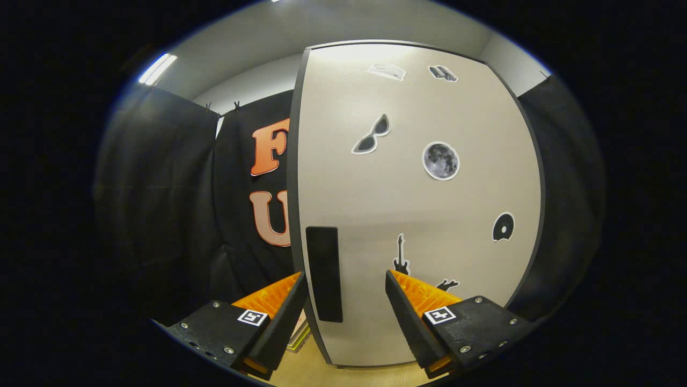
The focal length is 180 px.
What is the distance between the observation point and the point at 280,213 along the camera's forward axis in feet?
2.54

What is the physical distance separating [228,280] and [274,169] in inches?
31.80

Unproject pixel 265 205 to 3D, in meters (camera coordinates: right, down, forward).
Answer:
(-0.397, 0.028, 0.788)

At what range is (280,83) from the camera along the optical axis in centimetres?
88.4

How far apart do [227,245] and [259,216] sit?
339mm

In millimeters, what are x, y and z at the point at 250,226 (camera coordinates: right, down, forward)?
(-508, 154, 808)

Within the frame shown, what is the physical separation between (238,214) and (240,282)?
495mm

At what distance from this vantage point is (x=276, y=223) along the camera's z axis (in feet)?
2.56

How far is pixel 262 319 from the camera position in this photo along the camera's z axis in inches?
2.46

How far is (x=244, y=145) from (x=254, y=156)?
0.389 ft

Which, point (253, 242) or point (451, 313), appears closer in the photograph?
point (451, 313)

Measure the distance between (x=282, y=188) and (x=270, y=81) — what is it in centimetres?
97.5

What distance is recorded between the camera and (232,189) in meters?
0.82

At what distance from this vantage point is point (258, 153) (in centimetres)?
78.9

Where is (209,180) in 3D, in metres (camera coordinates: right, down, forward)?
(-0.834, -0.140, 0.814)

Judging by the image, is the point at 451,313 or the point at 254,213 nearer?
the point at 451,313

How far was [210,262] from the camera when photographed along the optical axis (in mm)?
726

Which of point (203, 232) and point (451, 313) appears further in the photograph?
point (203, 232)

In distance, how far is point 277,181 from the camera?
2.536 ft

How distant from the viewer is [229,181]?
2.698 ft

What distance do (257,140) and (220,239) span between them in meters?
0.69
